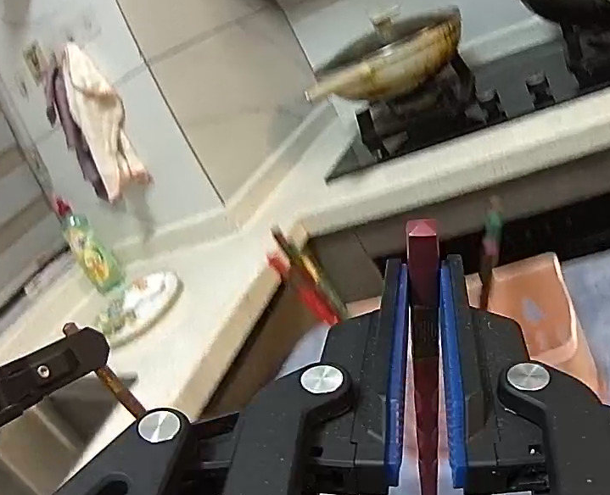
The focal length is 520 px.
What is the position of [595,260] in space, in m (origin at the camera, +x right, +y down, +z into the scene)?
(0.311, 0.024, 0.511)

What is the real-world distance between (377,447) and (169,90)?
939 mm

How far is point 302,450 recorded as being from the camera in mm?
70

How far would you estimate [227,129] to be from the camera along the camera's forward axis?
1045mm

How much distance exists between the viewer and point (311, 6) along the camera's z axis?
1.280m

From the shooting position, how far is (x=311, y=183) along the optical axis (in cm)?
103.5

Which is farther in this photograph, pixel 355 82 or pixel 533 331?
pixel 355 82

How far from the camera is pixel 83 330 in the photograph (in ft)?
0.745

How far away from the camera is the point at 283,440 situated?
7.1 centimetres

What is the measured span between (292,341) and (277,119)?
0.566 m

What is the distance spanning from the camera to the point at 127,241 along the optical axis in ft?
3.842

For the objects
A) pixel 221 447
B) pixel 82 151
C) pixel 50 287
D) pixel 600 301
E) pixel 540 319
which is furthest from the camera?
pixel 50 287

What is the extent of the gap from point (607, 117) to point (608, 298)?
316mm

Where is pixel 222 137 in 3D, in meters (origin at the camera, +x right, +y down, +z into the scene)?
(-0.167, -0.211, 1.024)

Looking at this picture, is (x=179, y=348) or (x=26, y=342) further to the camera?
(x=26, y=342)

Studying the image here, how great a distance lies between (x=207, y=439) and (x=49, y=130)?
47.02 inches

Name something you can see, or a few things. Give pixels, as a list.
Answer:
- dark red chopstick (425, 392)

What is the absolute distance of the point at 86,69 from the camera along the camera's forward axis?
2.980ft
